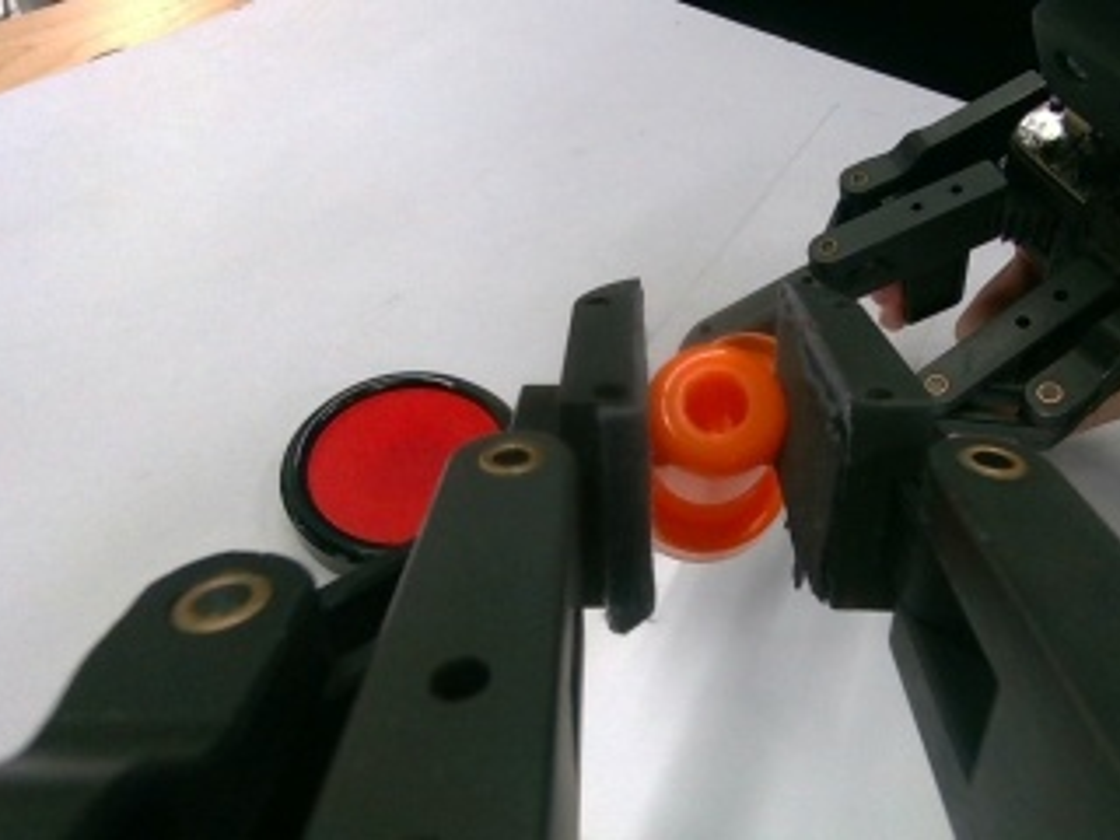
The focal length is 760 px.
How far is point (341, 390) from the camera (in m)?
0.244
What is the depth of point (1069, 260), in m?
0.177
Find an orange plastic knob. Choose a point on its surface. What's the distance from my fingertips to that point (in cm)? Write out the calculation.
Where the fingertips would meet: at (691, 387), depth: about 10.8 cm
Orange plastic knob: at (715, 404), depth: about 10.3 cm
Forward = object depth - fingertip depth = 10.3 - 10.8 = -0.5 cm
Right of the fingertips: about 0.3 cm
Down from the fingertips: about 0.2 cm
Distance = sqrt(forward^2 + right^2 + down^2) = sqrt((-0.5)^2 + 0.3^2 + 0.2^2) = 0.6 cm
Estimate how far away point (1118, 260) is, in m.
0.159
